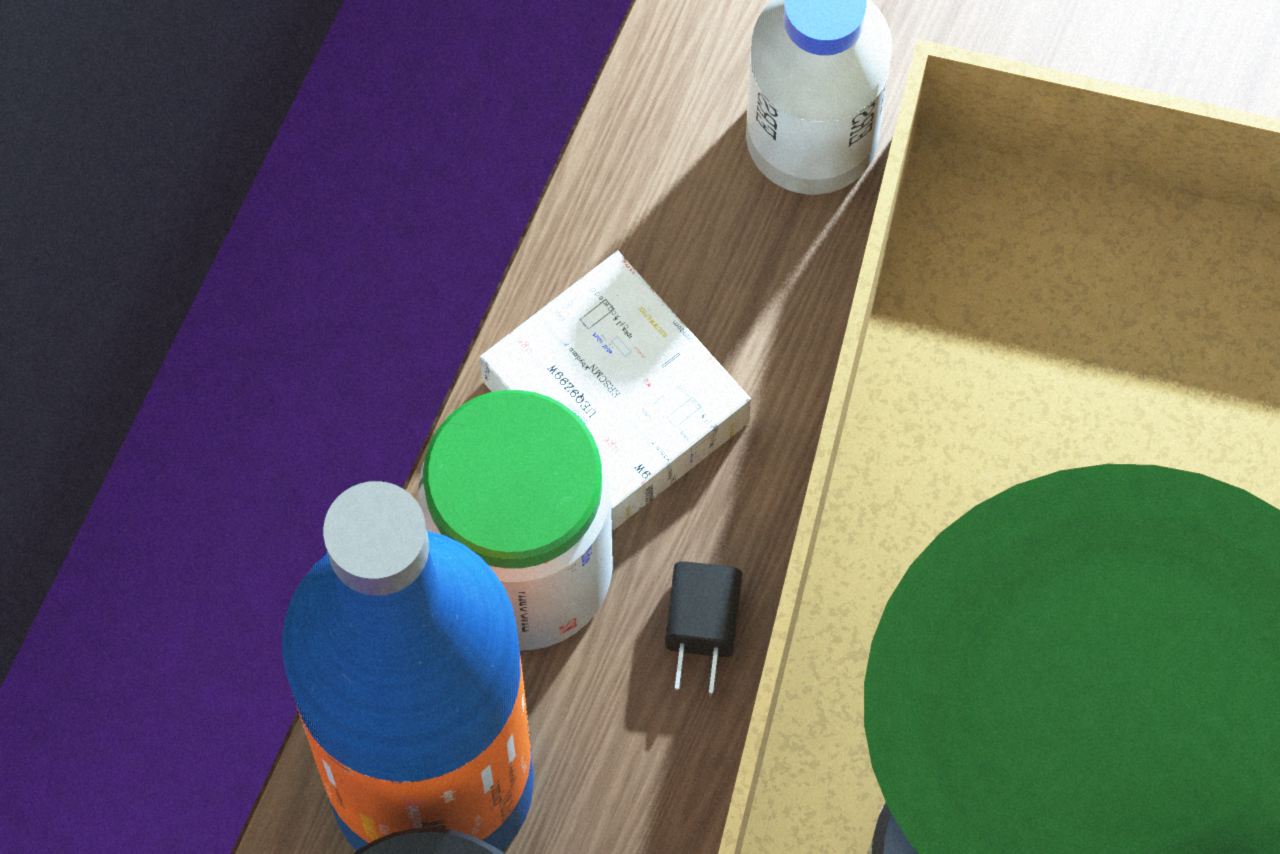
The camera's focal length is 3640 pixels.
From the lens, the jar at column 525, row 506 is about 1.27 m away.
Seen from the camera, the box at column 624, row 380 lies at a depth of 1.37 m.
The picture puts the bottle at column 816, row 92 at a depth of 1.35 m.
